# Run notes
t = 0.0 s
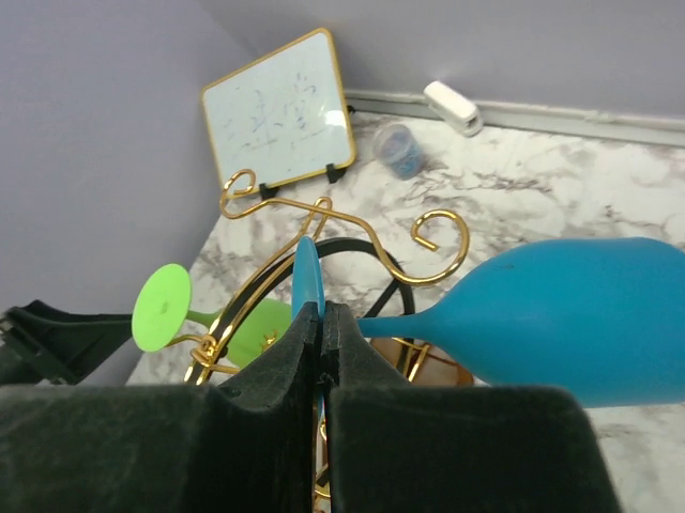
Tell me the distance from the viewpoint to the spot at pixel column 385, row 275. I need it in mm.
569 millimeters
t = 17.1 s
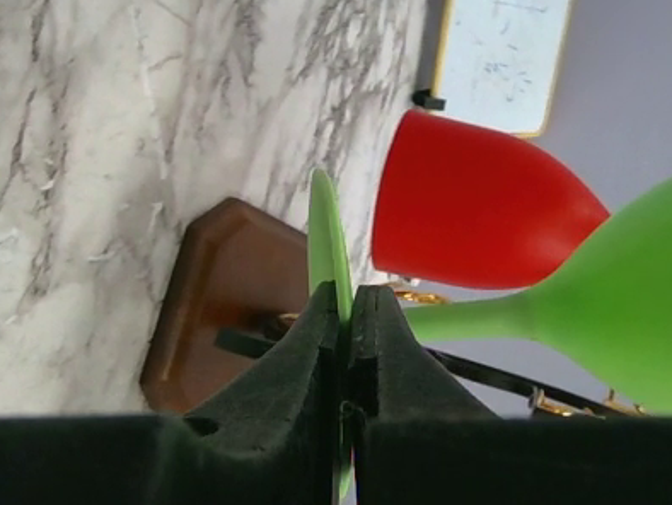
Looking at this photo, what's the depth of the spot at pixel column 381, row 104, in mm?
646 millimeters
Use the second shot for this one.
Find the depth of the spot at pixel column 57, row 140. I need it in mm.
274 millimeters
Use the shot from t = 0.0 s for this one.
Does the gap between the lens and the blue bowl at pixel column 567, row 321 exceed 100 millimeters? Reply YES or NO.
YES
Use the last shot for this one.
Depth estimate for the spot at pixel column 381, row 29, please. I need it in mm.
595 millimeters
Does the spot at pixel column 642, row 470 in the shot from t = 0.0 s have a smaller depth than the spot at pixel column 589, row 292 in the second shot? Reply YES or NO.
NO
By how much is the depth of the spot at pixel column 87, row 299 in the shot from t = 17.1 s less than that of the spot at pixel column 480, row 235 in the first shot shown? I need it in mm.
198 millimeters
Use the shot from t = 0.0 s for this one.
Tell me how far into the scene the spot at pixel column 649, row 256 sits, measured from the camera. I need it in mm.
180 millimeters
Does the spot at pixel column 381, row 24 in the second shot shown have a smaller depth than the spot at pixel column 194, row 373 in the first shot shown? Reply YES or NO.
NO
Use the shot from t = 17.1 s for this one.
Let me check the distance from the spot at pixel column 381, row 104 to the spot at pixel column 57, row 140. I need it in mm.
416 millimeters
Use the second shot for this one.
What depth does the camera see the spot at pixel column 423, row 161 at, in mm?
298 millimeters
